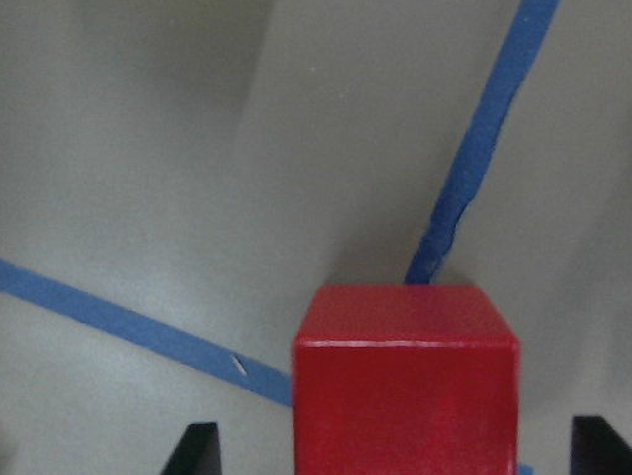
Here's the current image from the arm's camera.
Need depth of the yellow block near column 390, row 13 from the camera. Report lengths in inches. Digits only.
No yellow block in view.
